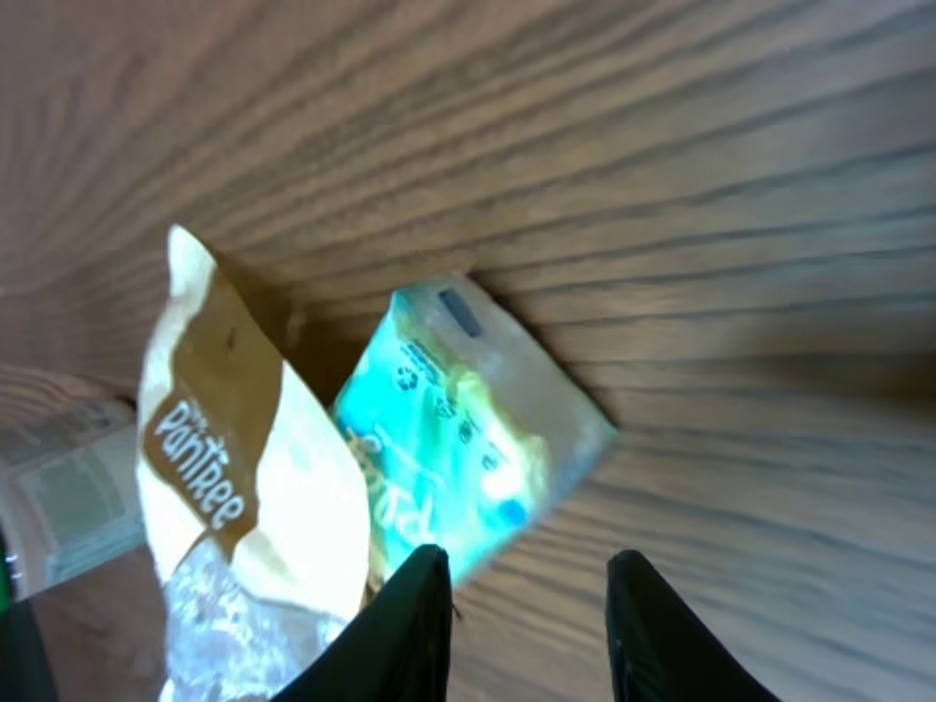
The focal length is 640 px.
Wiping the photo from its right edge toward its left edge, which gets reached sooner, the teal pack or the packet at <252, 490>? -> the teal pack
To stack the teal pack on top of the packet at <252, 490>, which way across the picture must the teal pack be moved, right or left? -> left
